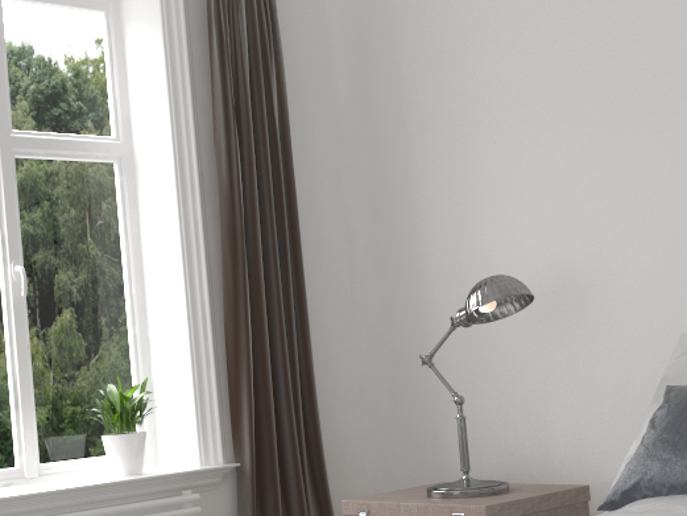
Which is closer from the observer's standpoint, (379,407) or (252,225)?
(252,225)

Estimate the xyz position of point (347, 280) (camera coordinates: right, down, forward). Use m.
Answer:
(0.02, 0.10, 4.98)

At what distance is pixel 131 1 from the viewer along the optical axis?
186 inches

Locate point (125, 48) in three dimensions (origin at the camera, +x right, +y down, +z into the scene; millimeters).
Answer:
(-881, -846, 4747)

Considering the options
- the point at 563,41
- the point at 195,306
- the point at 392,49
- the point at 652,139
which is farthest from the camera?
the point at 392,49

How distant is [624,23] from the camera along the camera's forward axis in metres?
4.01

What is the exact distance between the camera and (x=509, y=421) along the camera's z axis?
4.35 metres

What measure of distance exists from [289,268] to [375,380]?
2.10 feet

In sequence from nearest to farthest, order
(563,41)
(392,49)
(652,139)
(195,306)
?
(652,139)
(563,41)
(195,306)
(392,49)

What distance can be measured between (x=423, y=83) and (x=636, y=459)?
6.50 feet

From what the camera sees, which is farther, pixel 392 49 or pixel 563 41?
pixel 392 49

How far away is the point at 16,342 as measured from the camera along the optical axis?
4.26 metres

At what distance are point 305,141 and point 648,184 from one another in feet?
5.04

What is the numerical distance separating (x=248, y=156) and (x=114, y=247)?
0.66m

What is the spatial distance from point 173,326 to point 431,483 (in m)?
1.20

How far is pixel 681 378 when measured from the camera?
3.54m

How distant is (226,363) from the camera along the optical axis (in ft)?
14.7

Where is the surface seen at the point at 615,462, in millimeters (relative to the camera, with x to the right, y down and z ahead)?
(921, 696, 4013)

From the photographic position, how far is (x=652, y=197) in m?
3.92

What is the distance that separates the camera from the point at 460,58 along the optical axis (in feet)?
14.9

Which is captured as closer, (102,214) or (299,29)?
(102,214)

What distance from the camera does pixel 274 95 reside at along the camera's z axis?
186 inches

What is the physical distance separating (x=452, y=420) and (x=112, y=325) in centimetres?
139
